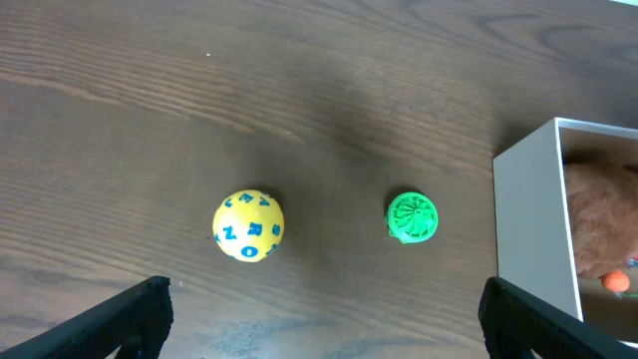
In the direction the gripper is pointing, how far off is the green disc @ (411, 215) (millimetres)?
207 mm
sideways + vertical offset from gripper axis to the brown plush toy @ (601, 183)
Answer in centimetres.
right 26.2 cm, then down 6.3 cm
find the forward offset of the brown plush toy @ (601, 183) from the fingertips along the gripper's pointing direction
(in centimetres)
19.8 cm
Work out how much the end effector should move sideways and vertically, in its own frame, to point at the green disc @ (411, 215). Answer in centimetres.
right 9.0 cm, then down 10.4 cm
